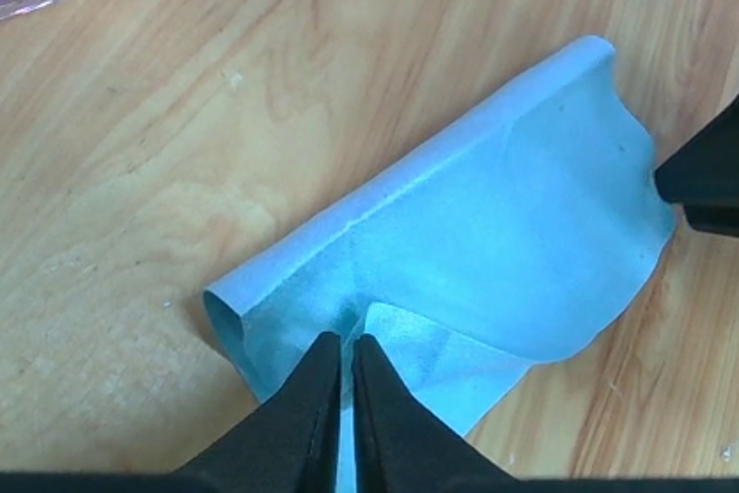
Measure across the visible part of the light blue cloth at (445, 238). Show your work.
Actual size ≈ 5.8 cm
Opposite edges: (395, 165), (531, 364)
Size in pixels = sqrt((531 - 395)^2 + (364 - 165)^2) = 241 px
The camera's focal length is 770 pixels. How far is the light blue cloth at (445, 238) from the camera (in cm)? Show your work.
Depth = focal length * actual size / size in pixels = 770 * 5.8 / 241 = 18.5 cm
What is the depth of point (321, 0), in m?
0.184
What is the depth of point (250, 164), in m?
0.165
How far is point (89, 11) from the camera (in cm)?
15.5
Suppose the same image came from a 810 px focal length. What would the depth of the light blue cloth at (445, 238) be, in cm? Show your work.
Depth = focal length * actual size / size in pixels = 810 * 5.8 / 241 = 19.5 cm
